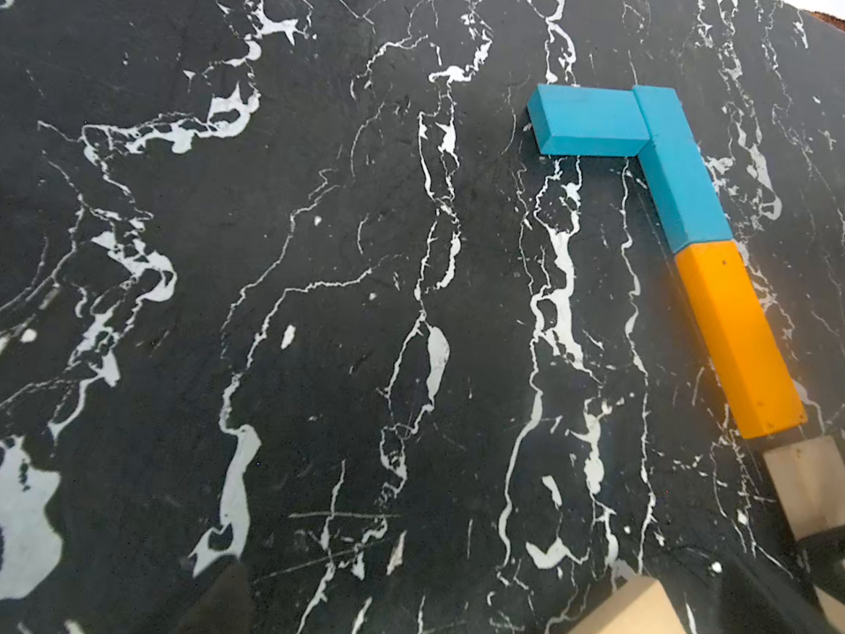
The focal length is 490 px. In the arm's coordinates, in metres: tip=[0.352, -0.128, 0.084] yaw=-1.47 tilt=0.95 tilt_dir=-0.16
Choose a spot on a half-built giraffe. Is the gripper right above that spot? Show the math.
Half-built giraffe: at (678, 183)
Going straight down, the gripper lands at: (408, 565)
Offset right in the image ≈ 0.121 m
Offset up in the image ≈ 0.159 m
Image right, in the arm's axes = (cos(yaw), sin(yaw)) = (cos(-1.47), sin(-1.47)) = (0.101, -0.995)
Image up, in the arm's axes = (-sin(yaw), cos(yaw)) = (0.995, 0.101)
Move = offset right × image right + offset up × image up = 0.121 × (0.101, -0.995) + 0.159 × (0.995, 0.101) = (0.170, -0.104) m
Target = tip + move = (0.352, -0.128) + (0.170, -0.104) = (0.522, -0.232) m
Distance to move = √(0.170² + (-0.104)²) = 0.199 m
Lined up (within 0.02 m)? 0.199 ≥ 0.02, so no
